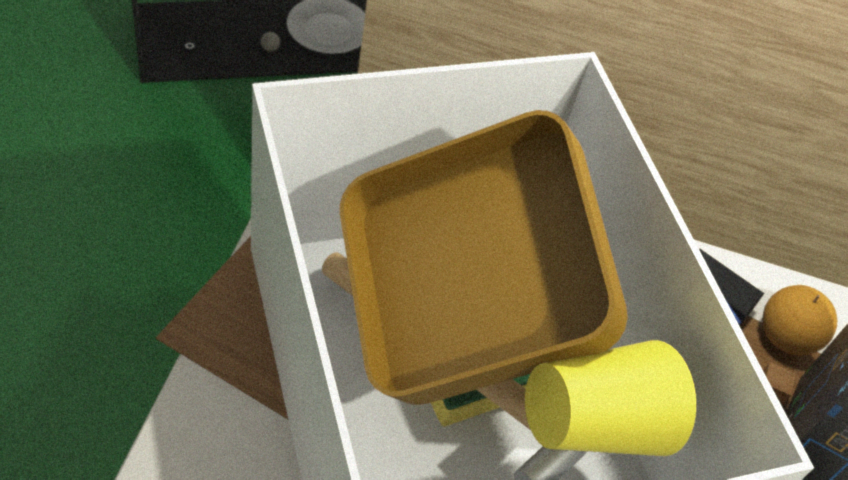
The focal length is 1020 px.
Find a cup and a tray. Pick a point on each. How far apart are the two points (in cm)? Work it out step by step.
Cup: at (613, 401), depth ≈ 72.3 cm
Tray: at (480, 261), depth ≈ 81.5 cm
Gap in the image plane ≈ 13.2 cm
Depth gap = 81.5 − 72.3 = 9.2 cm
Distance = √(gap in the image plane² + depth gap²) = √(13.2² + 9.2²) = 16.1 cm
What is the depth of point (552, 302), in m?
0.780
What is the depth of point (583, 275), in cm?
77.7
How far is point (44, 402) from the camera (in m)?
1.600
